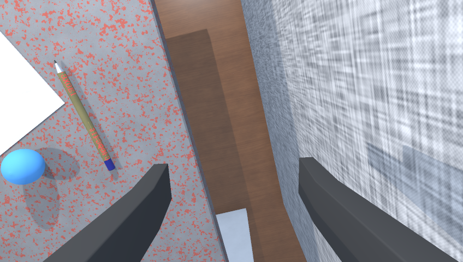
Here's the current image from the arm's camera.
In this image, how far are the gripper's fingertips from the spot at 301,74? 285mm.
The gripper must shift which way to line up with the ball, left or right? Left.
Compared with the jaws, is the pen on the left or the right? Left.
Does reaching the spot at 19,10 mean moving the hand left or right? Left.
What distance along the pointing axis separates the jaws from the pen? 215mm.
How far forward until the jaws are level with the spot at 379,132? 77mm.
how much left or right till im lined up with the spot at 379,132 105mm to the right.
